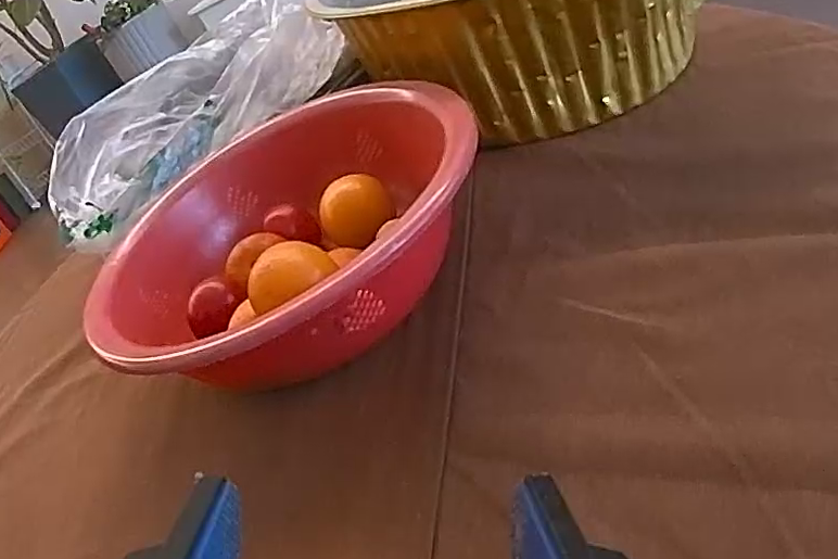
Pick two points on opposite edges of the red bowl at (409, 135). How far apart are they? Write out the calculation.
Actual span ≈ 16.7 cm
Edges: (109, 364), (478, 134)
Span in the image = √((478 - 109)² + (364 - 134)²) = 435 px
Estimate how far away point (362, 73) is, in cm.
40.8
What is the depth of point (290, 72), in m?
0.377
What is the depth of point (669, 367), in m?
0.200
